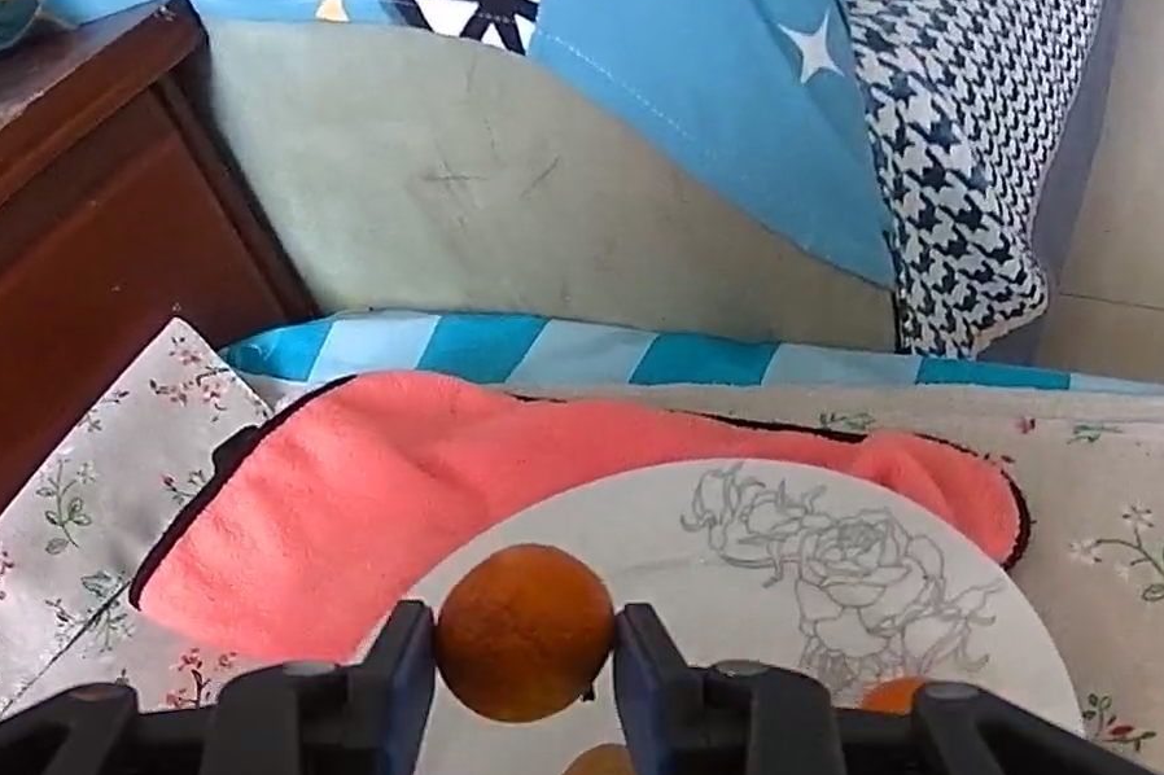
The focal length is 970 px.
**Question:** Starting from the centre of the picture, which direction leads away from the white plate seen at <787, 565>, right or left?
[a] right
[b] left
**Answer:** b

**Question:** Which side of the image centre has room free of the white plate seen at <787, 565>, right or left?
[a] left
[b] right
**Answer:** a

